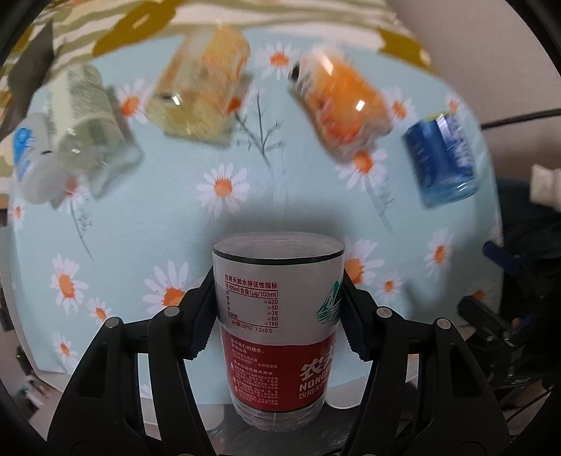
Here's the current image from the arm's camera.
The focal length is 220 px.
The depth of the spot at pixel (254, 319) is 7.5 centimeters.
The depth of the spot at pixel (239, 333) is 7.8 centimeters.
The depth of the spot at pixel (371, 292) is 18.6 centimeters.
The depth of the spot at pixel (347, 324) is 8.6 centimeters.
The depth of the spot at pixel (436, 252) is 20.6 centimeters.
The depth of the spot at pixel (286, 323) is 7.4 centimeters.
